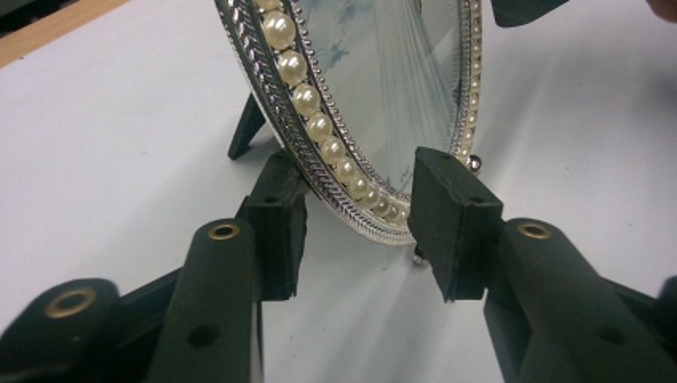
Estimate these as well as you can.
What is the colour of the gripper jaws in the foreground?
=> Black or very dark grey
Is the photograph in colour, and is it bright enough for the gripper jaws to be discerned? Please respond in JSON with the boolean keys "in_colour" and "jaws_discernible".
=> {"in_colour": true, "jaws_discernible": true}
Find the distance between the dark back leg near (248, 130) and the camera. Use millimetres.
=> 188 millimeters
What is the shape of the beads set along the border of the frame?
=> The beads are round.
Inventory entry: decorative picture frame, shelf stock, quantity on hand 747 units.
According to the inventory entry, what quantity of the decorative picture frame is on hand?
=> 747 units
